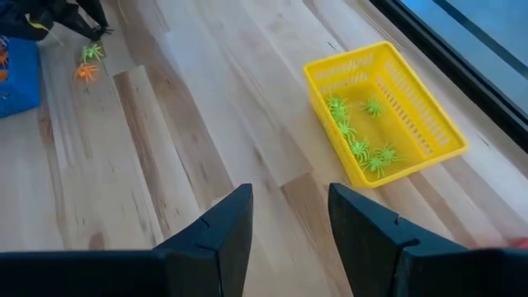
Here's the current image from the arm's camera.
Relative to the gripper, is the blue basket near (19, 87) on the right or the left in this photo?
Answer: left
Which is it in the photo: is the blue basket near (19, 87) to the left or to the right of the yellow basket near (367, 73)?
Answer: left
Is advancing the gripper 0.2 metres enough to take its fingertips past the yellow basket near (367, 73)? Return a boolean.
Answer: false
